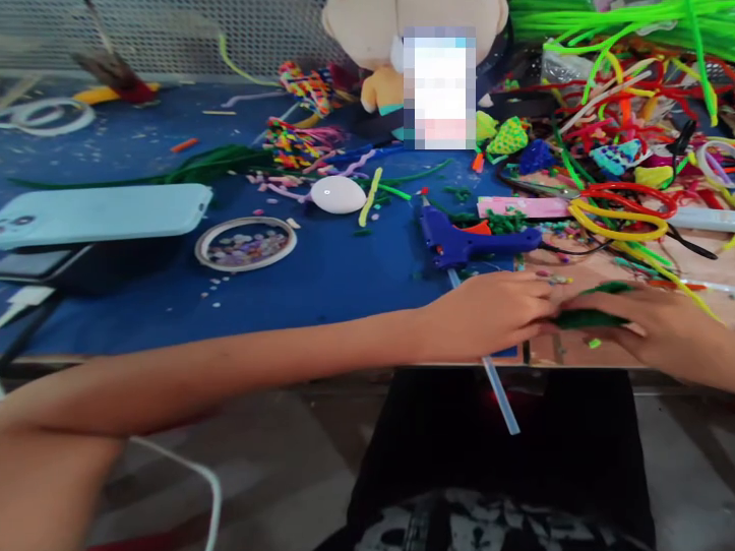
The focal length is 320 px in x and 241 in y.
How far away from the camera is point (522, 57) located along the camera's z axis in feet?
1.36

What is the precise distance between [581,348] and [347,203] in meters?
0.31

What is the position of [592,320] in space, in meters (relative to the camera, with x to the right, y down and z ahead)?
(0.163, 0.048, 0.210)

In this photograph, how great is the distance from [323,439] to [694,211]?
1.22 m

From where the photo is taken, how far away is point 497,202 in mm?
335

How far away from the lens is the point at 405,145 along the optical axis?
0.44m

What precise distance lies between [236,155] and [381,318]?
400 mm

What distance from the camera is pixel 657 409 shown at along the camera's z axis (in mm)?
862

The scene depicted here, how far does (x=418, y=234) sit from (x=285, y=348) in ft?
0.60

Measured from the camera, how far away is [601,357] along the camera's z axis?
225 mm

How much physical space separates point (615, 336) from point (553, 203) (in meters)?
0.21

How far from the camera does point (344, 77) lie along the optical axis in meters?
0.56

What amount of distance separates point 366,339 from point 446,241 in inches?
5.62

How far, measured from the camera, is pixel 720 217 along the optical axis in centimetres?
23.8

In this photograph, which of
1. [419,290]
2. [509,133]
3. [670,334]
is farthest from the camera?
[509,133]

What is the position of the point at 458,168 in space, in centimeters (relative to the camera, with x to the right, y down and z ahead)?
(11.0, -18.4, 39.7)

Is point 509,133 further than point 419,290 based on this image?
Yes

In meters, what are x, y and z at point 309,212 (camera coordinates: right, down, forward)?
(-0.060, -0.094, 0.406)

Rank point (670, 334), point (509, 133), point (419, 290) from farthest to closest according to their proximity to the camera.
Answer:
point (509, 133) > point (419, 290) > point (670, 334)

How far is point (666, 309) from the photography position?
15.8cm

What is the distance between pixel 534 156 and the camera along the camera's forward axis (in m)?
0.35

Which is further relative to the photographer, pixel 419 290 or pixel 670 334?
pixel 419 290
